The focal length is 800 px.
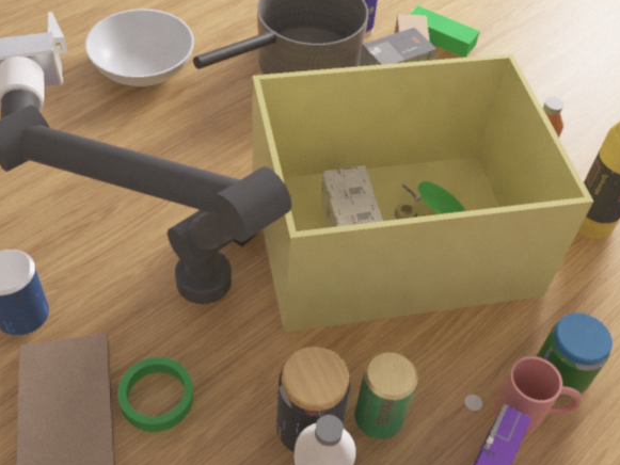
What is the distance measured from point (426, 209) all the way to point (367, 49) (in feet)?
0.900

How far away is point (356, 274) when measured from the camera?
106.2 centimetres

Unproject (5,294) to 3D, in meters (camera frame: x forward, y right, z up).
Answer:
(1.029, -0.393, -0.081)

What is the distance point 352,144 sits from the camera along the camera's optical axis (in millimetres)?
1294

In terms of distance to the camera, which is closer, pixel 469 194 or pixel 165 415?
pixel 165 415

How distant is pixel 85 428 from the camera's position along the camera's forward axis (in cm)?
101.2

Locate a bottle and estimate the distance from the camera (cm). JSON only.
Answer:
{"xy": [323, 454], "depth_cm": 85.8}

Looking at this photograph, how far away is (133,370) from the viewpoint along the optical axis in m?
1.063

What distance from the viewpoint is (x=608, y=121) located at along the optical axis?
1.463m

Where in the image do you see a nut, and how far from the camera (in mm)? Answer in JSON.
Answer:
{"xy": [407, 208], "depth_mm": 1288}

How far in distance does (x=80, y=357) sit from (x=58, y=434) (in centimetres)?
11.1

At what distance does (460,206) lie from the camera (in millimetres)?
1256

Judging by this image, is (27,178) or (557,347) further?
(27,178)

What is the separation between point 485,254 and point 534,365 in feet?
0.523

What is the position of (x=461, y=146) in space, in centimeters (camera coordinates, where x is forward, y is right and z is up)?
(135.1, 25.6, 14.5)

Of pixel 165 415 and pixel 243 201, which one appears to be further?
pixel 165 415

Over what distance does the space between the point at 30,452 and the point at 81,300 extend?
0.794ft

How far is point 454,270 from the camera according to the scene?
1102 millimetres

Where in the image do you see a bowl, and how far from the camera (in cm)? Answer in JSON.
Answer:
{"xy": [140, 47], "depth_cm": 150.4}

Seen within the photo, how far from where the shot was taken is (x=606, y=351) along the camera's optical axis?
1036 mm
